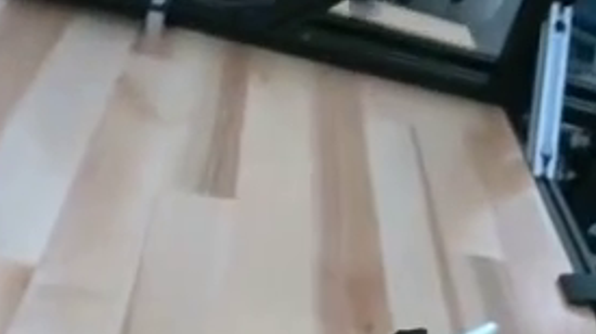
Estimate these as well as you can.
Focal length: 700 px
Subtracting the depth of the point at (29, 293) from that of the point at (217, 20) gives 26.1 centimetres.
Subtracting the depth of the point at (239, 183) from that of the point at (523, 72) gives 16.3 centimetres.
The point at (46, 135) has a depth from the camera of 45.5 centimetres.
From the lens, the point at (369, 230) is about 44.4 centimetres away.
The depth of the point at (555, 265) is 45.9 centimetres.
